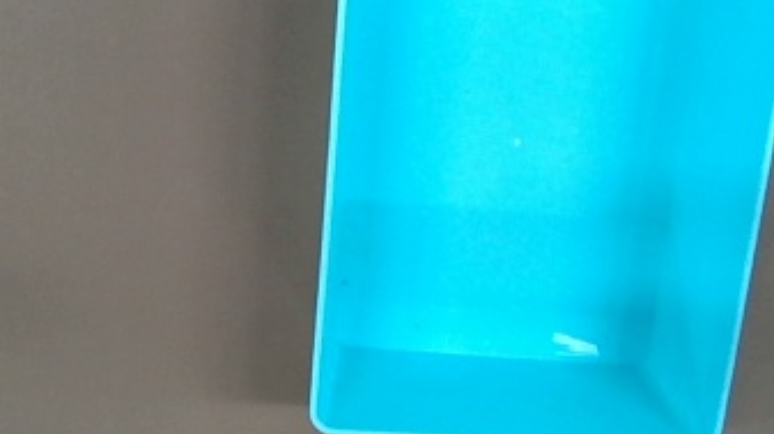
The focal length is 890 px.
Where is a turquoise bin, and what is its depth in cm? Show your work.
Pixel: (377, 171)
Edge pixels: (330, 147), (767, 178)
Size in the image = √((767 − 330)² + (178 − 147)²) = 438 px
Physical size ≈ 25.9 cm
Depth = focal length × physical size / size in the image = 890 × 25.9 / 438 = 52.6 cm
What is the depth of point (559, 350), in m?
0.607
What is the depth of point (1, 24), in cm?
55.9
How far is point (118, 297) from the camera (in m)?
0.599
